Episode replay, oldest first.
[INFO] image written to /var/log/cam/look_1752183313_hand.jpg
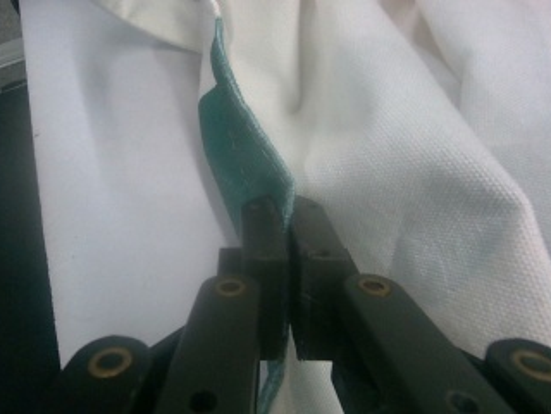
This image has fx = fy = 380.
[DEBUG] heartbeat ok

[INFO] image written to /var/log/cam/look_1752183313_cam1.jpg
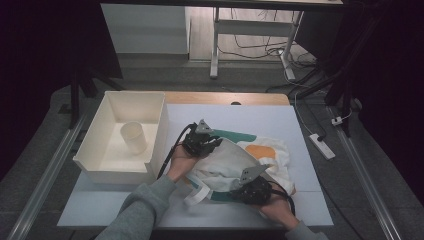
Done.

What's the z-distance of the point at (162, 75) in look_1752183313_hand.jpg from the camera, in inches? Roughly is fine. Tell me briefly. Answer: Roughly 7 inches.
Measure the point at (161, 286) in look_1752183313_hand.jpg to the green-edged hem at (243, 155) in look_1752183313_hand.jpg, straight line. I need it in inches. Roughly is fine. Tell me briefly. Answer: Just about 2 inches.
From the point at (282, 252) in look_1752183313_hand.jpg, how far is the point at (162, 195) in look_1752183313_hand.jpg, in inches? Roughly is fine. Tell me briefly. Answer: I'd say 3 inches.
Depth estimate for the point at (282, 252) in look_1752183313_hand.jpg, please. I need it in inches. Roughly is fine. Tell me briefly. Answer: The camera is 3 inches from the point at (282, 252) in look_1752183313_hand.jpg.
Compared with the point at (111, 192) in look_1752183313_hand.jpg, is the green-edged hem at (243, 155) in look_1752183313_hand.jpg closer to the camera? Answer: Yep
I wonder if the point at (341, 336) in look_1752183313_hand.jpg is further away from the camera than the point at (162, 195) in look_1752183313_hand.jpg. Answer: Nope
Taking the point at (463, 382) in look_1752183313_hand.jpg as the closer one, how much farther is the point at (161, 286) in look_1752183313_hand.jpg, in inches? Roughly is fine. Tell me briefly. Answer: 3 inches behind.
